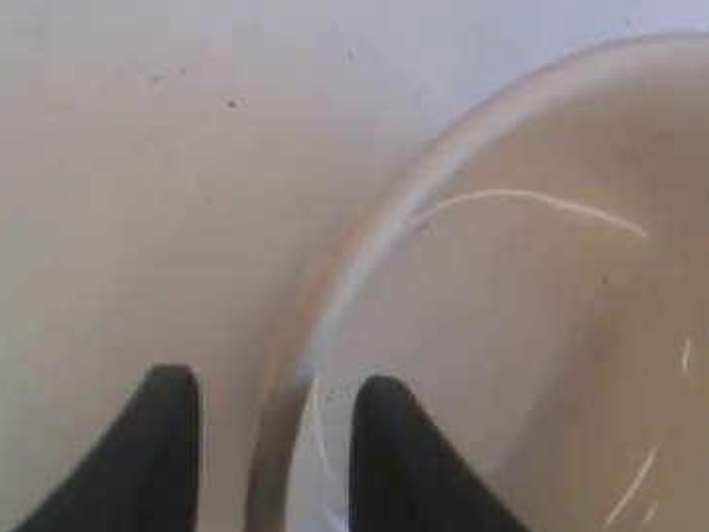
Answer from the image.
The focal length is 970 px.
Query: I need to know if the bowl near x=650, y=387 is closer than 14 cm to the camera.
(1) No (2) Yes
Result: (1)
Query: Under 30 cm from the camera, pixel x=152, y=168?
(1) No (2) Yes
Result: (2)
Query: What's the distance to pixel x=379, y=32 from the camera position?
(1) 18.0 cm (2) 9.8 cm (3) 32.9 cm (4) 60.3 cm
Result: (1)
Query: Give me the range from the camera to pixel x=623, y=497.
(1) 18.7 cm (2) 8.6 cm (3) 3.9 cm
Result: (1)
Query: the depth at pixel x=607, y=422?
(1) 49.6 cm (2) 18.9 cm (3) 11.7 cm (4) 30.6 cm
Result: (2)
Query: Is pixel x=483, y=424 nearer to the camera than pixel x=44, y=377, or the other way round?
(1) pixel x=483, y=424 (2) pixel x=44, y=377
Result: (2)
